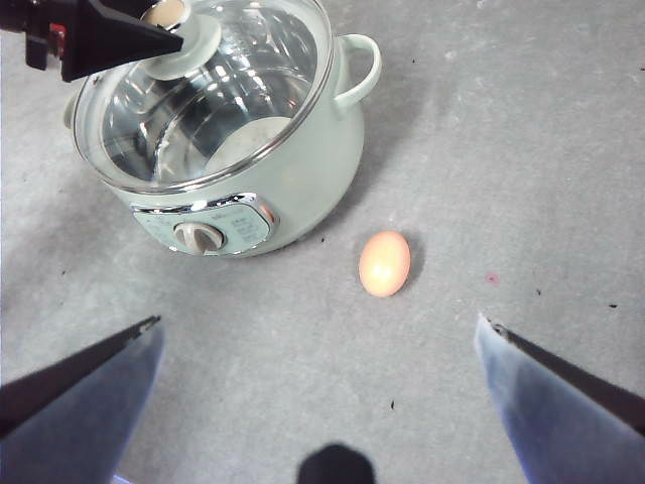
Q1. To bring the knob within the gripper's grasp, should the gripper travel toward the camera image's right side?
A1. no

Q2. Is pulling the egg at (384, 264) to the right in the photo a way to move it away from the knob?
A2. yes

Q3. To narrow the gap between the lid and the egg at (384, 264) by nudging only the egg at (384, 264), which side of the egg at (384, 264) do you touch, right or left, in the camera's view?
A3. right

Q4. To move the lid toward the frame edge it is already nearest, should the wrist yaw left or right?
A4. right

